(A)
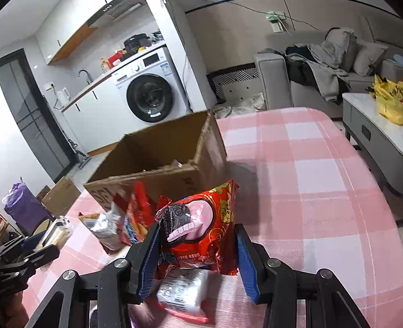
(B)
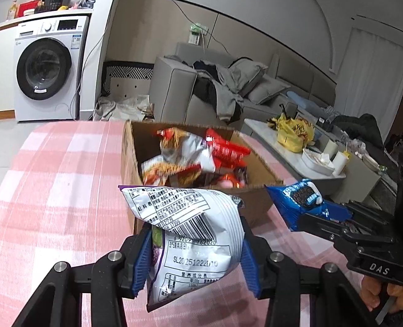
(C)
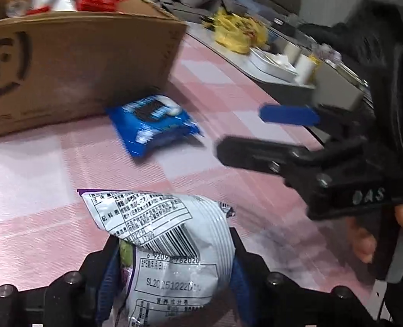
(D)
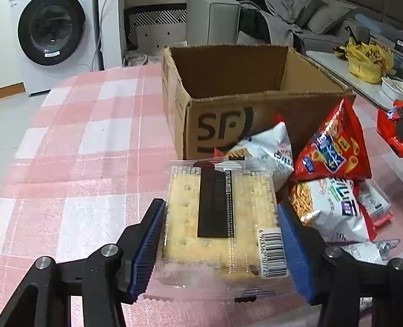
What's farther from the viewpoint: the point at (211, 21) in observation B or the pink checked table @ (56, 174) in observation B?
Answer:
point at (211, 21) in observation B
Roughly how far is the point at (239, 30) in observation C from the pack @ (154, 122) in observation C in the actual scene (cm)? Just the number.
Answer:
108.2
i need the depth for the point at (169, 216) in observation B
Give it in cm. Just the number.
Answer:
10.1
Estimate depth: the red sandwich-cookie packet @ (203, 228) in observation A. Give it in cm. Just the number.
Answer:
9.7
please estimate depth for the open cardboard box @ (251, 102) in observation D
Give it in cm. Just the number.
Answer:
24.6
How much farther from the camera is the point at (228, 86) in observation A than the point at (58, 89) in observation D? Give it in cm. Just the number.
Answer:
186.0
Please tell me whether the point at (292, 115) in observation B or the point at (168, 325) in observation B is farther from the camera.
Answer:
point at (292, 115) in observation B
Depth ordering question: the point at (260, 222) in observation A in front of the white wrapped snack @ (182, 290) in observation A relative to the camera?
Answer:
Nope
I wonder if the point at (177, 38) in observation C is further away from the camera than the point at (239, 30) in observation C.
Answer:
Nope
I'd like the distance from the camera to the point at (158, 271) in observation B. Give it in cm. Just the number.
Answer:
9.0
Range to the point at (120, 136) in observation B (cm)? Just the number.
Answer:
51.8
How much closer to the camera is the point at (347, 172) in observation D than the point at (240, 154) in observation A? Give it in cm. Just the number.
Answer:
15.9
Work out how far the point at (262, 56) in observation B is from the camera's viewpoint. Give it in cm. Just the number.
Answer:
265.5
